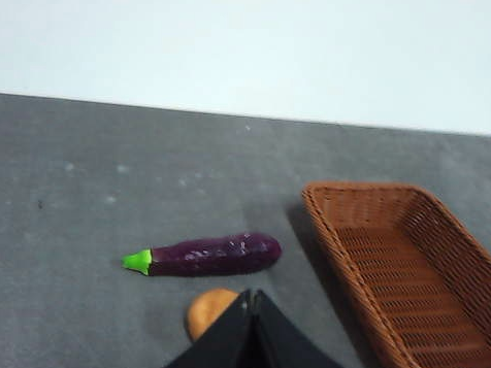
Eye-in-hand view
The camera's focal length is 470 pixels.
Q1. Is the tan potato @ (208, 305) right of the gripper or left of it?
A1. Left.

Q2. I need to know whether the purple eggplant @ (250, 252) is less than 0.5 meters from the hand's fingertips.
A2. Yes.

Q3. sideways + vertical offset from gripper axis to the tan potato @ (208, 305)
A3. Left 4 centimeters, then down 15 centimeters.

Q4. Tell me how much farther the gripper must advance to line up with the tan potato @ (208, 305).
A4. 24 centimeters.

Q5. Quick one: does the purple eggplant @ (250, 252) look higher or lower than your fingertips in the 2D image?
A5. Higher.

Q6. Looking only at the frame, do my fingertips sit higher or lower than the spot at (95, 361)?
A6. Higher.

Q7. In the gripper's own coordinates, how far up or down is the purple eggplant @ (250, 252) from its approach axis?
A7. Down 15 centimeters.

